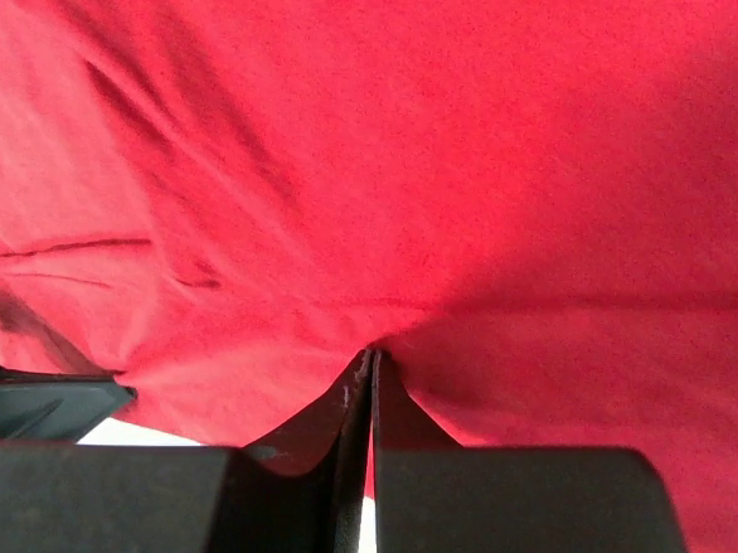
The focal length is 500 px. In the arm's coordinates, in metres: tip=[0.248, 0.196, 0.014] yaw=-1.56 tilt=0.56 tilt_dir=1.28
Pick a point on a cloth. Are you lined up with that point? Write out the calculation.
Cloth: pixel (525, 195)
Spot straight below the gripper: (376, 358)
Error right in the picture ~ 0.035 m
Error up in the picture ~ 0.064 m
Picture right, in the arm's axes = (cos(yaw), sin(yaw)) = (cos(-1.56), sin(-1.56)) = (0.011, -1.000)
Picture up, in the arm's axes = (-sin(yaw), cos(yaw)) = (1.000, 0.011)
Move = error right * picture right + error up * picture up = 0.035 * (0.011, -1.000) + 0.064 * (1.000, 0.011) = (0.064, -0.034) m
New position = tip + move = (0.248, 0.196) + (0.064, -0.034) = (0.312, 0.162) m
Length of the move = sqrt(0.064**2 + (-0.034)**2) = 0.072 m
Lined up (within 0.02 m)? 0.072 >= 0.02, so no
